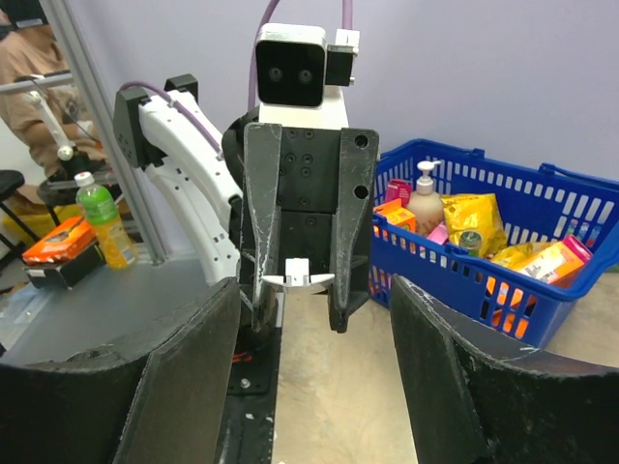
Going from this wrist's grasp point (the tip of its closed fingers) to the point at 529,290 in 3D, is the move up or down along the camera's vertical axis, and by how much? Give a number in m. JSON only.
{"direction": "down", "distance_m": 0.038}

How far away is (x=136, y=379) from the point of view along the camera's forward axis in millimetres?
64

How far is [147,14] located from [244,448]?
2.233 ft

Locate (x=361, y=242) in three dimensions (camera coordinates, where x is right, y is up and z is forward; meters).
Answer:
(0.026, -0.003, 0.230)

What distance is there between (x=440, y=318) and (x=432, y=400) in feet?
0.07

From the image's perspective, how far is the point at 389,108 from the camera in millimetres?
709

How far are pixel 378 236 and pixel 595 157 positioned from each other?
0.54m

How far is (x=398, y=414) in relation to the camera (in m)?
0.51

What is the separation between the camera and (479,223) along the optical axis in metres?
0.63

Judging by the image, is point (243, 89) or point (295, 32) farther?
point (243, 89)

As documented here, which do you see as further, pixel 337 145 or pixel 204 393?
pixel 337 145

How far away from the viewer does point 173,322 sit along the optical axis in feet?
0.31

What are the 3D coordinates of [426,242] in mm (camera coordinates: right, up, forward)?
(140, -5, 491)

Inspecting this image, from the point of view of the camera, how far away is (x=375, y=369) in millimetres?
573

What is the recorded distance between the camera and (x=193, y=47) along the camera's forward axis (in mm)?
647

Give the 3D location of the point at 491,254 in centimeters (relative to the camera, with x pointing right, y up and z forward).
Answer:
(29.8, -2.9, 64.6)

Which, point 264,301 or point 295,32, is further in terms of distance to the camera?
point 295,32

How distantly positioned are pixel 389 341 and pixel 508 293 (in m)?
0.23

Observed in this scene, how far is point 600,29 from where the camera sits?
25.03 inches

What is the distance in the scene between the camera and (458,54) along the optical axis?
65.7 centimetres

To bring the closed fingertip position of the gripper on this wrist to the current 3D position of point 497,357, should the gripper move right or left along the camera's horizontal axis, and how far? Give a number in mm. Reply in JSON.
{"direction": "right", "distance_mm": 35}

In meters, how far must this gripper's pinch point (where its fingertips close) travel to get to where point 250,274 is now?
0.09

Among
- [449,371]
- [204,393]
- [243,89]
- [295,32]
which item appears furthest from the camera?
[243,89]

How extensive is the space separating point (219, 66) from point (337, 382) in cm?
56.3

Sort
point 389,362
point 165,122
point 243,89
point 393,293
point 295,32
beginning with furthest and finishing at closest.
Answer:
point 243,89 → point 389,362 → point 165,122 → point 295,32 → point 393,293

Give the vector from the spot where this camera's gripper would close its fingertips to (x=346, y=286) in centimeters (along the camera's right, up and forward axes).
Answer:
(1.4, -0.3, 1.5)

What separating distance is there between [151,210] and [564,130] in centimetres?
84.5
